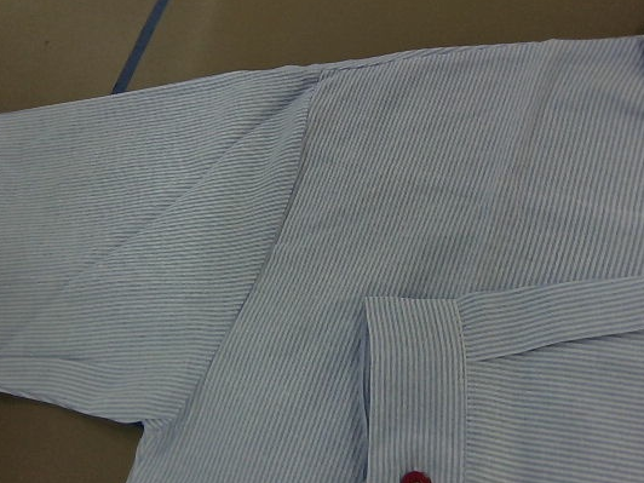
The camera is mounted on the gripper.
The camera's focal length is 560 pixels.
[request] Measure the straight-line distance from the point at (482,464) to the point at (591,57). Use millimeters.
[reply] 215 mm.
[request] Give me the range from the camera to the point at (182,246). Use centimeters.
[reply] 32.1 cm.
